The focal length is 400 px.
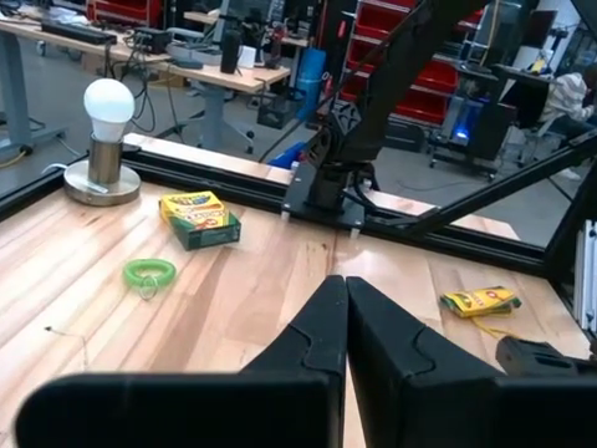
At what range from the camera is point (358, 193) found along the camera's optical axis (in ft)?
2.130

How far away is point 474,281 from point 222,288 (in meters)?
0.348

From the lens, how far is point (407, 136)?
404.3 centimetres

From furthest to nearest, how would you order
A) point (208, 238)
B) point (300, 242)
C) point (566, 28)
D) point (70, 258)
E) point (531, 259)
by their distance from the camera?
point (566, 28), point (531, 259), point (300, 242), point (208, 238), point (70, 258)

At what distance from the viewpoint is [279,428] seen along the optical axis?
0.117ft

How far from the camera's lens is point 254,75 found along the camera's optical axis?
1.865m

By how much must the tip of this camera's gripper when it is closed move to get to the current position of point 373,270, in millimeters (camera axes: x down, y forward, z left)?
(42, 422, -87)

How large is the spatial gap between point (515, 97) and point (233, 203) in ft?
12.503

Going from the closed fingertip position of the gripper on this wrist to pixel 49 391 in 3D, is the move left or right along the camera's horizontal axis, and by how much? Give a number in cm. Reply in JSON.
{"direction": "left", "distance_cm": 3.5}

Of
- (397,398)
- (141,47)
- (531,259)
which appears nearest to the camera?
(397,398)

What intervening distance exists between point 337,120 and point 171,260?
0.915 feet

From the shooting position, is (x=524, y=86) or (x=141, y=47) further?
(x=524, y=86)

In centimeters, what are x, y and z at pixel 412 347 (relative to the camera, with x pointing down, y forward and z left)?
(2.0, 6.6, -1.9)

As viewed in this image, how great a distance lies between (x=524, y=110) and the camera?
362.3 cm

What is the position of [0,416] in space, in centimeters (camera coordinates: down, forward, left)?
(13.4, 28.2, 20.7)

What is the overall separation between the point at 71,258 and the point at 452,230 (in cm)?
52.9

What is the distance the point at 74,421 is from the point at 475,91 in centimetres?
425.9

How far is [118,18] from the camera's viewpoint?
3.949 m

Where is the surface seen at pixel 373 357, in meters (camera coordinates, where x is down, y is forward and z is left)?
(0.024, 0.072, -0.014)

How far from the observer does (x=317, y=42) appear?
3.676 meters

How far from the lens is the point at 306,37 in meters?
3.614

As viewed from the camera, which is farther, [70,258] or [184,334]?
[70,258]

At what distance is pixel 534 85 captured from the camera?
3490mm

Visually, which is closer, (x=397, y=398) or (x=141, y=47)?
(x=397, y=398)

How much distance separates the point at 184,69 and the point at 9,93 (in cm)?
128.6

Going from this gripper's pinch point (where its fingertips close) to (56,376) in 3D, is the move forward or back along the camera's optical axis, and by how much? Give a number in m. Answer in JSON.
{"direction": "forward", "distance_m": 0.207}

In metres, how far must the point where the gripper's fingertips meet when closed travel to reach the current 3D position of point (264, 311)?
0.327
